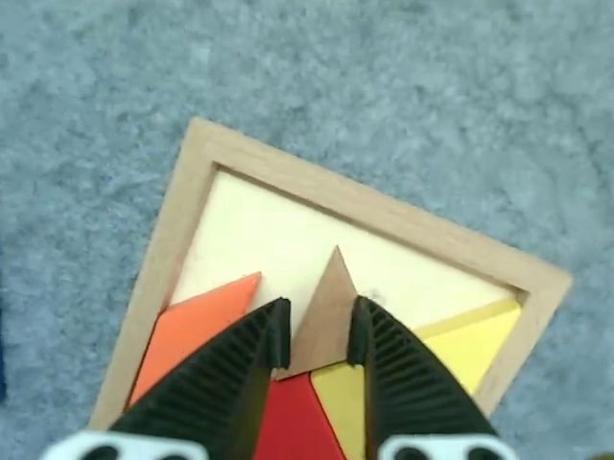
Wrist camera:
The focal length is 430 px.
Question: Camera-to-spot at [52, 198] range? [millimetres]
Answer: 140mm

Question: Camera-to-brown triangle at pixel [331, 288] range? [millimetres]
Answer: 137mm

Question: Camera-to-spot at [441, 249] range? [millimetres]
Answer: 127mm

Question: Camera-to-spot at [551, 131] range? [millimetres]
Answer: 126mm

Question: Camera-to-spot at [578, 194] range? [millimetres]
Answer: 129mm

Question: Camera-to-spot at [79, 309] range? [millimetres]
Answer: 148mm

